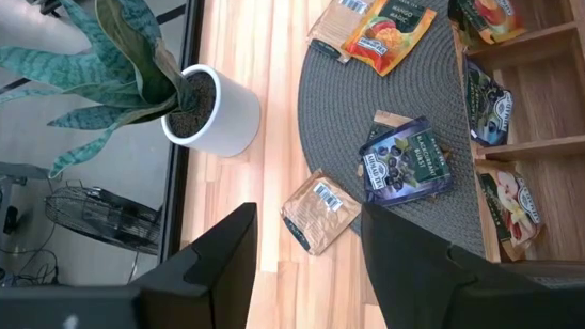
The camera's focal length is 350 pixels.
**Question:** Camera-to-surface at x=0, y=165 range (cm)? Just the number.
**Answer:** 216.6

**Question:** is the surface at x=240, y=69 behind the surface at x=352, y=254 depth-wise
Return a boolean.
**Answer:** true

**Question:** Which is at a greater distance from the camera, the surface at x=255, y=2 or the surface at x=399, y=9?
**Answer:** surface at x=255, y=2

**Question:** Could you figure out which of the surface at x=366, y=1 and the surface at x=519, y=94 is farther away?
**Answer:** surface at x=366, y=1

